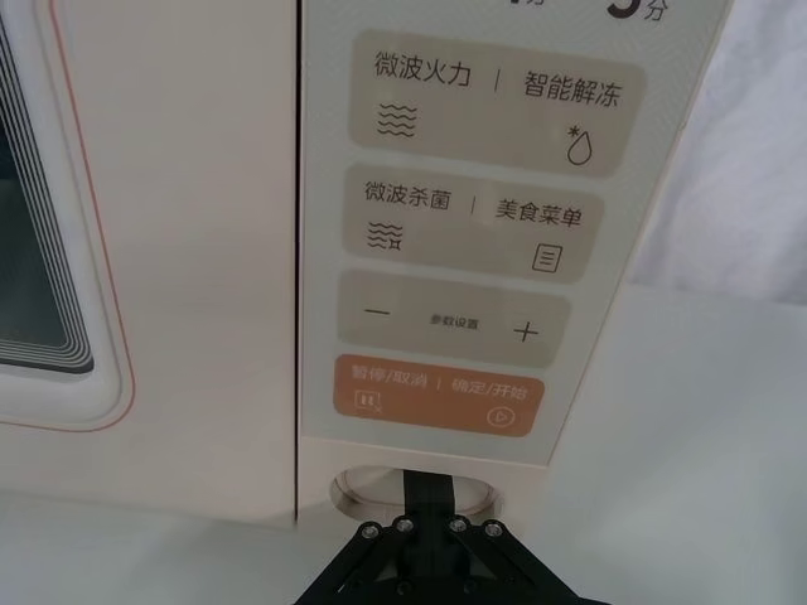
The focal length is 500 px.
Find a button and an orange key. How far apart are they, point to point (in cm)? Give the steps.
Button: at (367, 483), depth ≈ 16.3 cm
Orange key: at (436, 397), depth ≈ 14.1 cm
Gap in the image plane ≈ 3.9 cm
Depth gap = 16.3 - 14.1 = 2.2 cm
Distance = √(gap in the image plane² + depth gap²) = √(3.9² + 2.2²) = 4.5 cm
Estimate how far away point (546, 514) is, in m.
0.215
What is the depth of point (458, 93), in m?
0.099
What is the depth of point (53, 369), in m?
0.152
